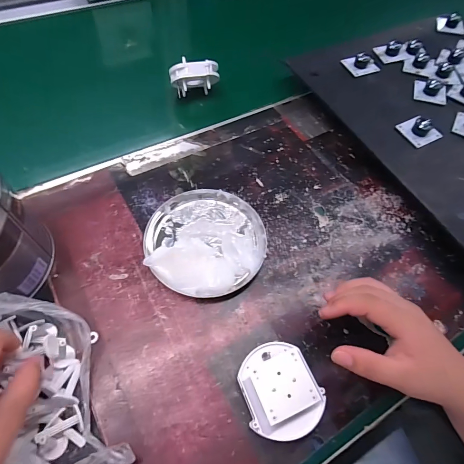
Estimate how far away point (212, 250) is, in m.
0.33
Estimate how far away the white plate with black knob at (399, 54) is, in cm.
49.7
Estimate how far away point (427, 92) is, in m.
0.44
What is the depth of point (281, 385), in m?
0.24
